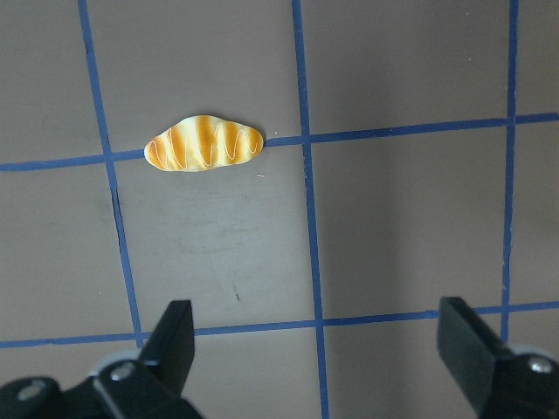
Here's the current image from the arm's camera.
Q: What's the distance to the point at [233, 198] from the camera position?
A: 0.498 m
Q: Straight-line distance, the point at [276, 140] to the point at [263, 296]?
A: 0.199 m
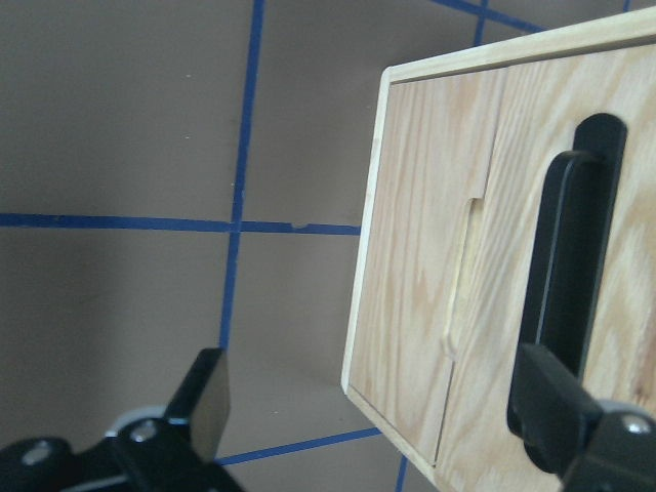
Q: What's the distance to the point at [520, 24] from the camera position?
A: 0.521 m
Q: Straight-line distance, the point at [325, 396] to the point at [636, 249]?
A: 0.353 m
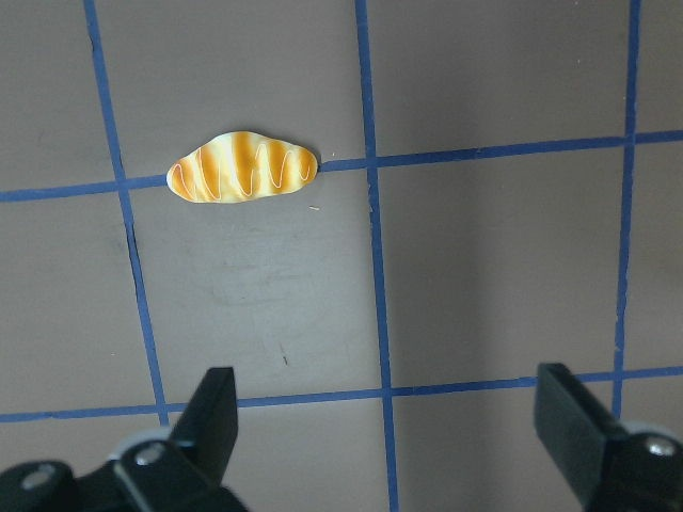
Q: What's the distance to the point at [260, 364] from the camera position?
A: 0.516 m
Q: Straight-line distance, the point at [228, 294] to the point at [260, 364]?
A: 0.080 m
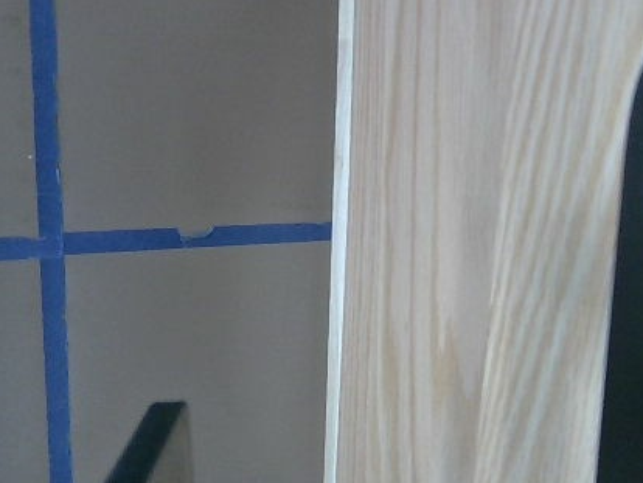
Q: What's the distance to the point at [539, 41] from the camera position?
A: 0.216 m
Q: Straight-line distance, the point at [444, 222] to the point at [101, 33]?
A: 0.160 m
